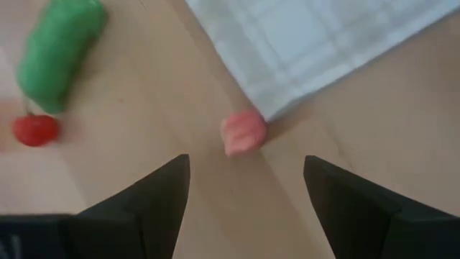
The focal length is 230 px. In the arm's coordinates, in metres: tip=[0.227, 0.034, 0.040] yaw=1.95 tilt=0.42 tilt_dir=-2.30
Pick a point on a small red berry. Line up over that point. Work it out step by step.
Small red berry: pixel (36, 128)
Going straight down, the gripper lands at: (259, 155)
Error right in the image: about -0.160 m
Error up in the image: about 0.019 m
Image right, in the arm's axes = (cos(yaw), sin(yaw)) = (cos(1.95), sin(1.95)) = (-0.370, 0.929)
Image up, in the arm's axes = (-sin(yaw), cos(yaw)) = (-0.929, -0.370)
Move = error right * image right + error up * image up = -0.160 * (-0.370, 0.929) + 0.019 * (-0.929, -0.370) = (0.042, -0.156) m
Goal = tip + move = (0.227, 0.034) + (0.042, -0.156) = (0.269, -0.122) m
Length of the move = sqrt(0.042^2 + (-0.156)^2) = 0.162 m
Lined up already (within 0.02 m)? 0.162 >= 0.02, so no
